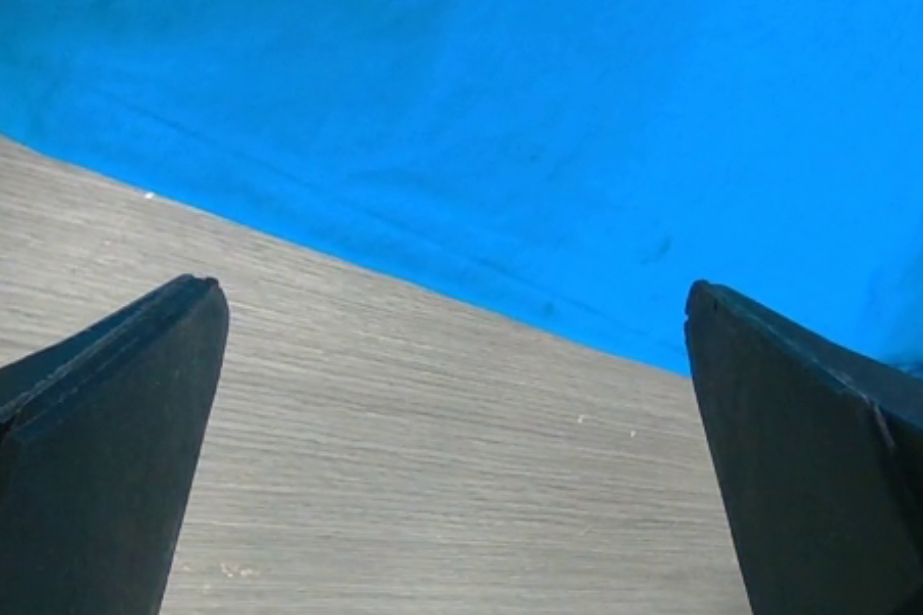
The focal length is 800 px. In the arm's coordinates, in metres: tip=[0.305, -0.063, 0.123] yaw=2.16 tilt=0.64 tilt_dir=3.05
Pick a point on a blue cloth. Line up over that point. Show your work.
Blue cloth: pixel (558, 13)
Where the gripper would land: (301, 128)
Gap right in the image: about 0.086 m
Gap up in the image: about 0.028 m
Image right, in the arm's axes = (cos(yaw), sin(yaw)) = (cos(2.16), sin(2.16)) = (-0.556, 0.831)
Image up, in the arm's axes = (-sin(yaw), cos(yaw)) = (-0.831, -0.556)
Move = gap right * image right + gap up * image up = 0.086 * (-0.556, 0.831) + 0.028 * (-0.831, -0.556) = (-0.071, 0.056) m
Goal = tip + move = (0.305, -0.063) + (-0.071, 0.056) = (0.234, -0.007) m
Distance to move = sqrt((-0.071)^2 + 0.056^2) = 0.090 m
Lined up already (within 0.02 m)? 0.090 >= 0.02, so no
